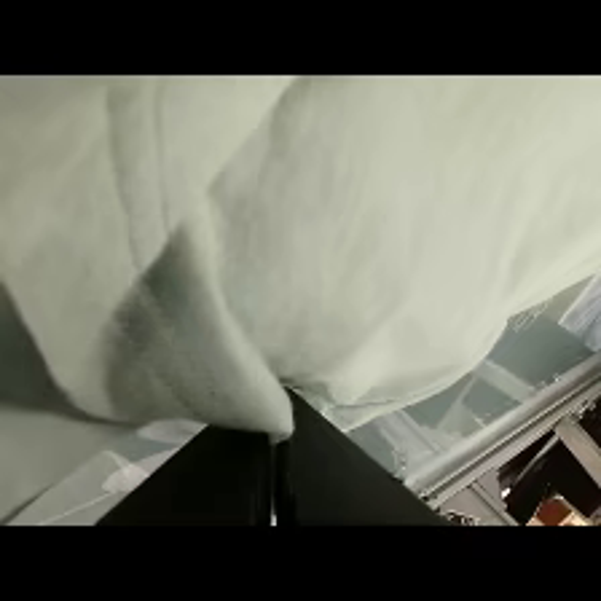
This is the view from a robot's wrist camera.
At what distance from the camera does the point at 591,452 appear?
60.1 cm
